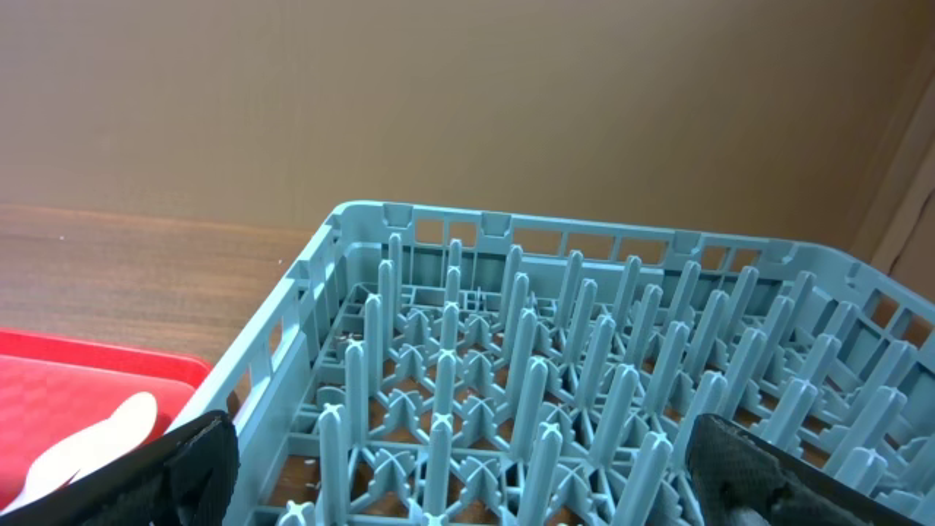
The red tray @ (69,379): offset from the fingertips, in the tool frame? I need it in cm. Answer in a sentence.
The fingertips will meet the red tray @ (69,379) after a gripper-frame move of 29 cm to the left, 15 cm down and 20 cm forward.

